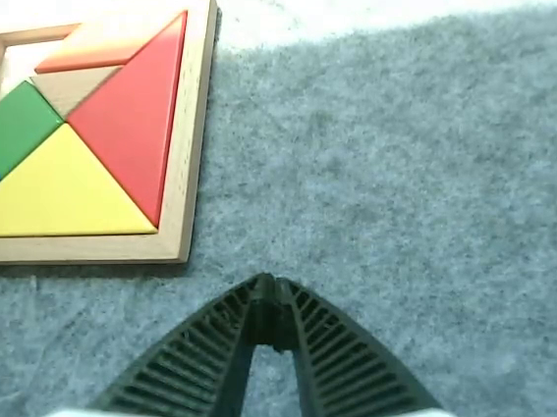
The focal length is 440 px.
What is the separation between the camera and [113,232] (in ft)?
0.554

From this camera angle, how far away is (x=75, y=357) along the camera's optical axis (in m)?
0.168

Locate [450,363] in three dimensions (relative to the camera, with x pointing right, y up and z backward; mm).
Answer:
(53, -48, -136)

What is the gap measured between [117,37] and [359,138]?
11.6 cm

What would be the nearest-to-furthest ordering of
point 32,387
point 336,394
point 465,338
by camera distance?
point 336,394 → point 465,338 → point 32,387

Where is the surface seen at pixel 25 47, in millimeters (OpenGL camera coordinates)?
(-123, 78, -222)

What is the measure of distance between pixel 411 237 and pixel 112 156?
119 millimetres

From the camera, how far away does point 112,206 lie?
17.2cm

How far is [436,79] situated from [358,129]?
1.38 inches

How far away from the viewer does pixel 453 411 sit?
0.131 metres

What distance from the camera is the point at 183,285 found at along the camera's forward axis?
166mm

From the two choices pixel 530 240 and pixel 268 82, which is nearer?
pixel 530 240

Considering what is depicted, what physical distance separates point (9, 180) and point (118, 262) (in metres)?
0.063

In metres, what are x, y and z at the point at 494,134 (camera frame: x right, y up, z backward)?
(0.077, 0.026, -0.153)

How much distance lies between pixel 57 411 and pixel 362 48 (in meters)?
0.178

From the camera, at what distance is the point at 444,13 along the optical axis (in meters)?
0.173

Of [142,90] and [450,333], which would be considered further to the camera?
[142,90]

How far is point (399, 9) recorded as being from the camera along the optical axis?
17.9 centimetres

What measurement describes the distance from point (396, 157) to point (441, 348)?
67 millimetres

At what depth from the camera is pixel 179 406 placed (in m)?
0.084

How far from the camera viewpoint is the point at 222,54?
19.4cm

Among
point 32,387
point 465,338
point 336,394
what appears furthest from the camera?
point 32,387

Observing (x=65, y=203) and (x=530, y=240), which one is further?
(x=65, y=203)
